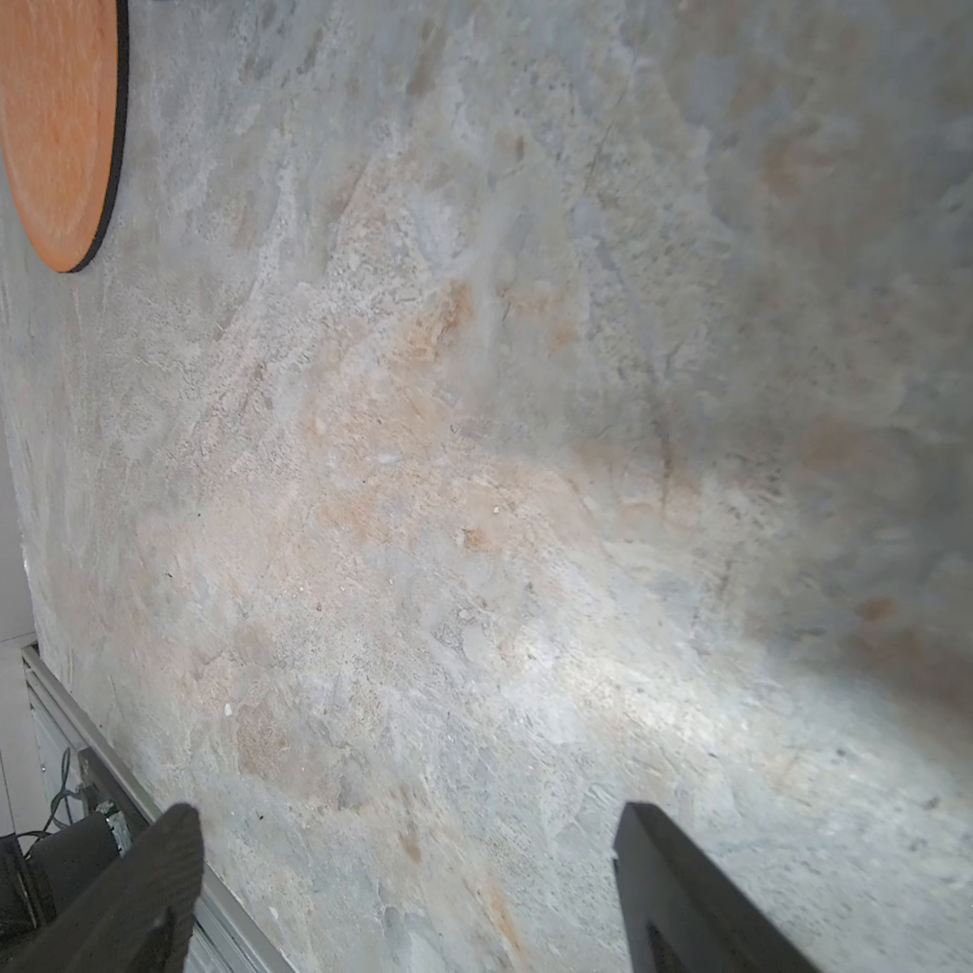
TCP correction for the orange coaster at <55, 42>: 198mm to the left and 170mm up.
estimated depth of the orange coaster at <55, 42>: 300mm.
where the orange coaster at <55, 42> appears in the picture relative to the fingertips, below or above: Above.
